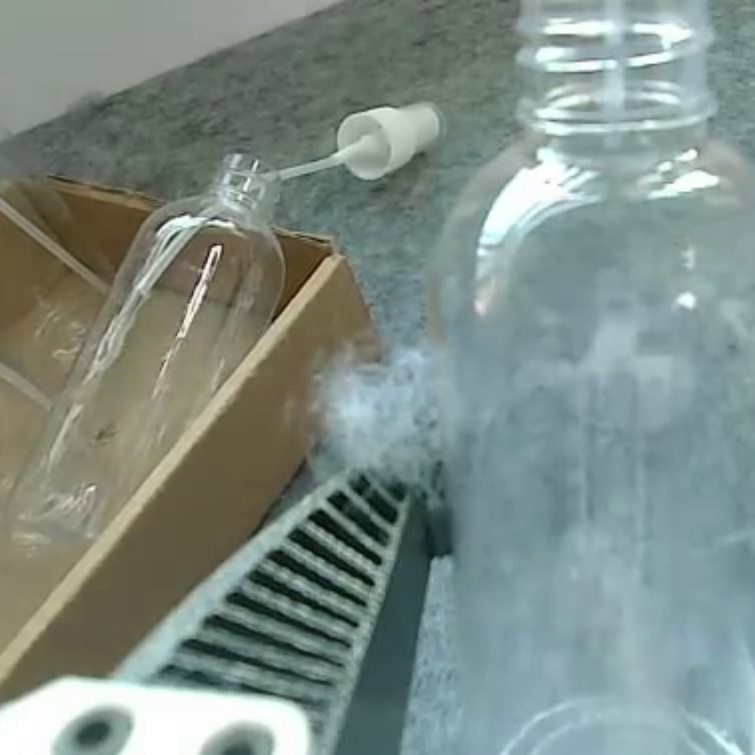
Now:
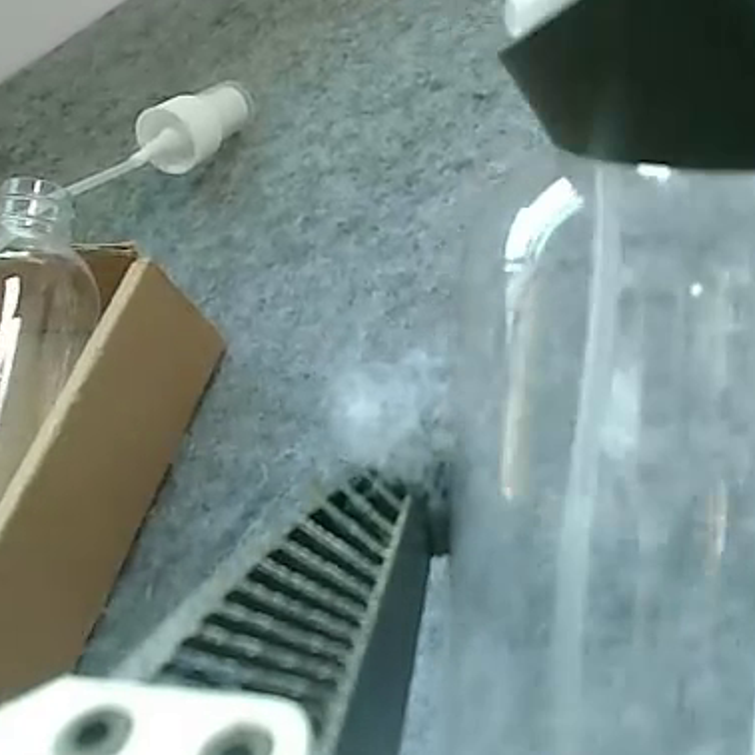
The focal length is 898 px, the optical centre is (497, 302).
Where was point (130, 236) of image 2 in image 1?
[306, 227]
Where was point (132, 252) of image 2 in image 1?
[328, 247]
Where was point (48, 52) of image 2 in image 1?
[254, 39]
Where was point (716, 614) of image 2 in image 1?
out of view
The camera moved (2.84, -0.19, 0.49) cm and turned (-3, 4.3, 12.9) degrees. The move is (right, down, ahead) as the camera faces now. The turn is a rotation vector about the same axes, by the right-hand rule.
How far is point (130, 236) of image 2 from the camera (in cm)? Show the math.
Match in image 1: (306, 227)
Lens distortion: small
Corrected for the turn = (306, 227) rotated by (3, -4.3, -12.9) degrees = (216, 231)
Parallax in x = 216 − 130 = 86 px
Pixels from centre = 216 − 497 = -281 px
Depth = (focal length × move right − pixels from centre × move ahead) ÷ parallax = (898 × 2.84 − (-281) × 0.49) ÷ 86 = (2550.32 − (-137.69)) ÷ 86 = 2688.01 ÷ 86 = 31.3 cm
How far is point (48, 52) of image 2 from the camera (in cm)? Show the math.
Match in image 1: (254, 39)
Lens distortion: small
Corrected for the turn = (254, 39) rotated by (3, -4.3, -12.9) degrees = (115, 52)
Parallax in x = 115 − 48 = 67 px
Pixels from centre = 115 − 497 = -382 px
Depth = (focal length × move right − pixels from centre × move ahead) ÷ parallax = (898 × 2.84 − (-382) × 0.49) ÷ 67 = (2550.32 − (-187.18)) ÷ 67 = 2737.5 ÷ 67 = 40.9 cm
